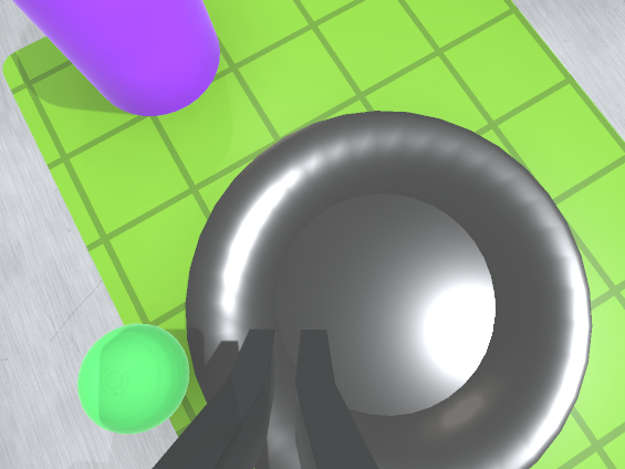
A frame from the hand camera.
* **fingers to the mug forward along the gripper's axis:** 75 millimetres
* **remaining fingertip advance to the ball:** 46 millimetres
* **sideways alignment to the mug:** 67 millimetres to the left
* **end effector lateral offset to the plate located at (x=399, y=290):** 43 millimetres to the right
